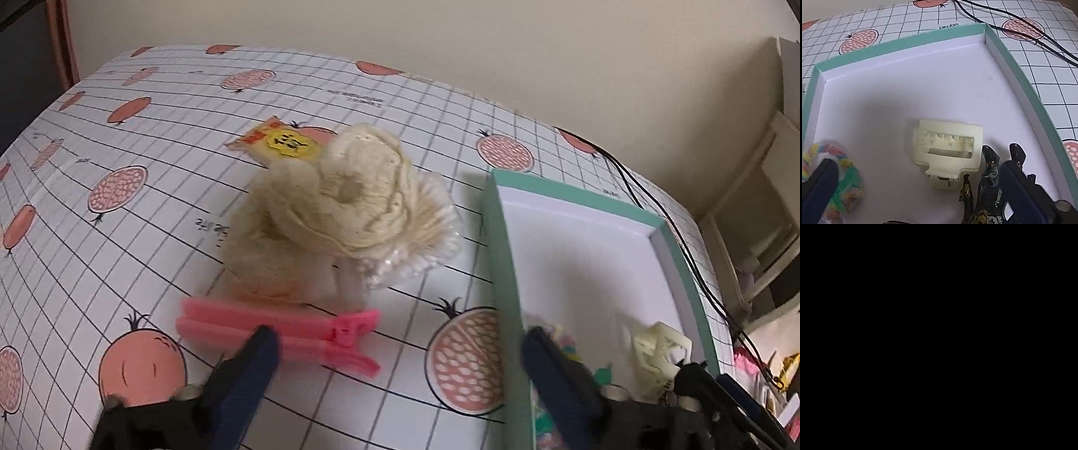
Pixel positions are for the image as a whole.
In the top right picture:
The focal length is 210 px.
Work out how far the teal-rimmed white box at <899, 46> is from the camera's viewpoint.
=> ~24.8 cm
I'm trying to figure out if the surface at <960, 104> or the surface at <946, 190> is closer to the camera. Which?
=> the surface at <946, 190>
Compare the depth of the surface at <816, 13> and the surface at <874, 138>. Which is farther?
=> the surface at <816, 13>
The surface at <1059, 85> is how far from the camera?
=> ~21.6 cm
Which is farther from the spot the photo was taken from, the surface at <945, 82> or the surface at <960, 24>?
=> the surface at <960, 24>
